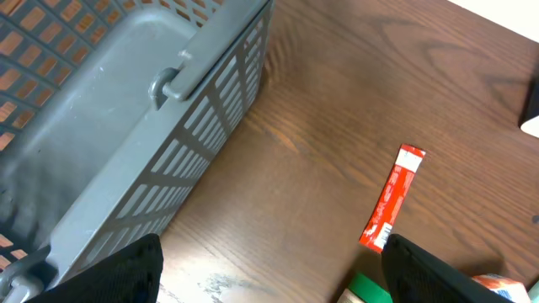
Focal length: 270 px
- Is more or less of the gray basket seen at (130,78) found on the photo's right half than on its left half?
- less
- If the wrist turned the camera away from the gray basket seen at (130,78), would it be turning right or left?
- right
